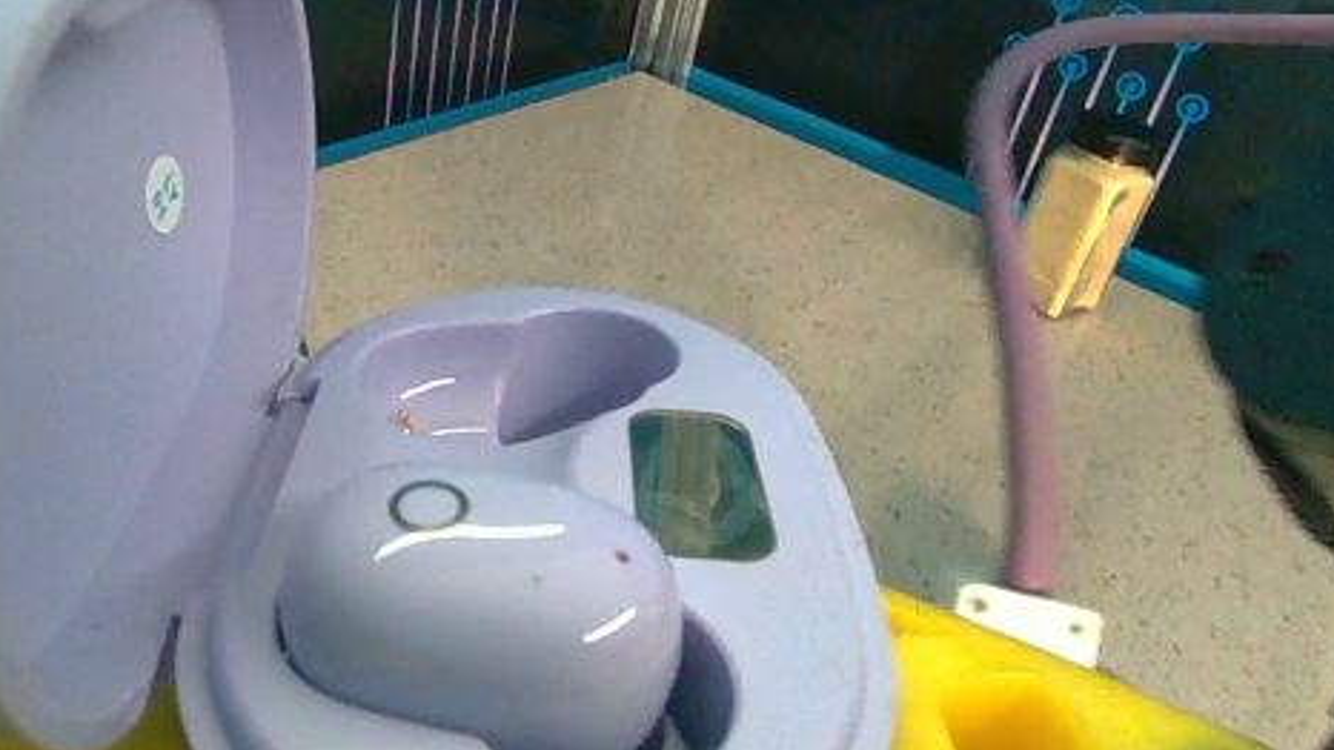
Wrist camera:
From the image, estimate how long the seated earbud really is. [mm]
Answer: around 20 millimeters
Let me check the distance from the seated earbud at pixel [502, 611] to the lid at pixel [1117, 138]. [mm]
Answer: around 589 millimeters
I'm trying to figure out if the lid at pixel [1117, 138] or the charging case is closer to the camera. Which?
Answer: the charging case
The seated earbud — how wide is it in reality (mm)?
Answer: around 13 millimeters
